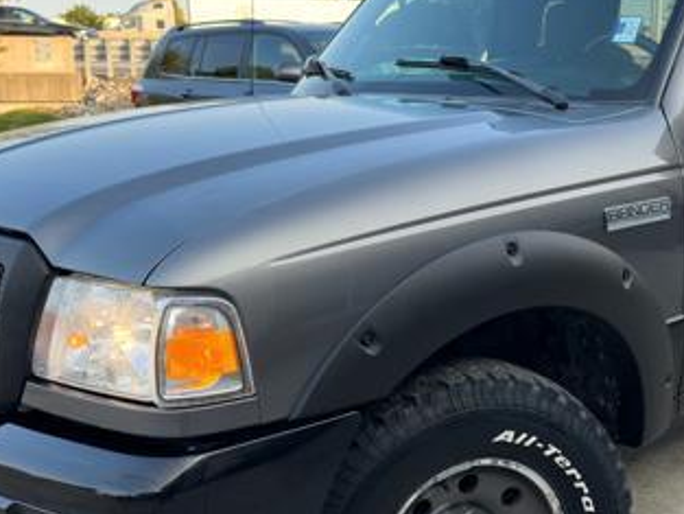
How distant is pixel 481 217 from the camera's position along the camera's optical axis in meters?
2.30

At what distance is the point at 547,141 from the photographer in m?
2.52

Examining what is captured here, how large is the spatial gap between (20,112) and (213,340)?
81.1ft

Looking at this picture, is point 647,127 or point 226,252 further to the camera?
point 647,127

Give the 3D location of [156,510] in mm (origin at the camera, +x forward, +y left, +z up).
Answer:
(1894, 325, -448)

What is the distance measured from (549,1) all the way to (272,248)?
63.4 inches

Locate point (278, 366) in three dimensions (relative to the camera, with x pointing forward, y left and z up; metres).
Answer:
(1.99, 0.12, -0.20)

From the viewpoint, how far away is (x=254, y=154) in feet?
7.88

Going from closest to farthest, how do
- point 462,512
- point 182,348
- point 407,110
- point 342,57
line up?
1. point 182,348
2. point 462,512
3. point 407,110
4. point 342,57

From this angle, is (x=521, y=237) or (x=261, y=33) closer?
(x=521, y=237)

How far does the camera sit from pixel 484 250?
2.26 meters

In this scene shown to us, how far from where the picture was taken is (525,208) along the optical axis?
7.84ft

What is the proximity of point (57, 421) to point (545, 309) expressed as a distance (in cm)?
112

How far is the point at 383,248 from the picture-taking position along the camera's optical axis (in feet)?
7.01

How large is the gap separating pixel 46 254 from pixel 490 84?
57.4 inches

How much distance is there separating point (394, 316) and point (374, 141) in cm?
53

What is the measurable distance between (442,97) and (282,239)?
1204 mm

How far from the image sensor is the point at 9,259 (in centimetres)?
214

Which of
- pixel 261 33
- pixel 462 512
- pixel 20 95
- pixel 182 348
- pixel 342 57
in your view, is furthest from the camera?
pixel 20 95

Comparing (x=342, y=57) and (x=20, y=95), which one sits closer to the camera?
(x=342, y=57)

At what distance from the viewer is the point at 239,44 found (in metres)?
10.1

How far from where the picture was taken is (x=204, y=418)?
1.93m

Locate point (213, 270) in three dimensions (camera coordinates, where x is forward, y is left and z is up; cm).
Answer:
(196, 23, -3)
